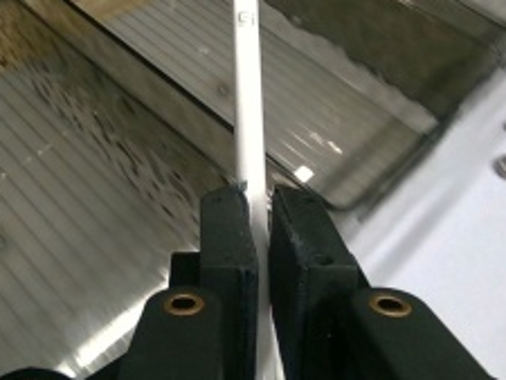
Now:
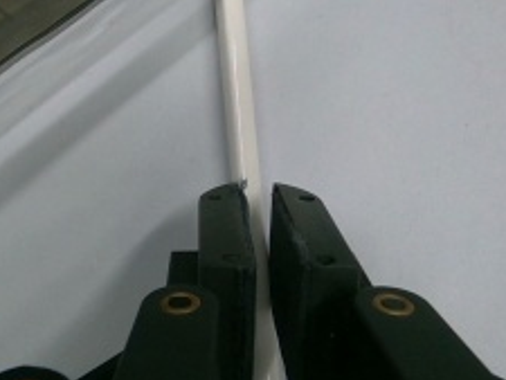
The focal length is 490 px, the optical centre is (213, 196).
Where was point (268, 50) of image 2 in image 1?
out of view
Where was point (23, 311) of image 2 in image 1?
out of view
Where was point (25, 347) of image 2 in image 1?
out of view
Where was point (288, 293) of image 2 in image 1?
on the gripper
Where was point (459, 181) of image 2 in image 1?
out of view
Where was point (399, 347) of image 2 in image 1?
on the gripper
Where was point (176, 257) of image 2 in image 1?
on the gripper
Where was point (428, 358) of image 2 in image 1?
on the gripper
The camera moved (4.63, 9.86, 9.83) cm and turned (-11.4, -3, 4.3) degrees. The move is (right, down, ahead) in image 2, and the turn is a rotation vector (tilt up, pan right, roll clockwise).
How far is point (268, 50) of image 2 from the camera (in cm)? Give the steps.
Match in image 1: out of view, so can't triangulate
Depth ≈ 13.7 cm
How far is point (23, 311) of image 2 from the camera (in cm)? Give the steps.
Match in image 1: out of view, so can't triangulate
Depth ≈ 11.0 cm
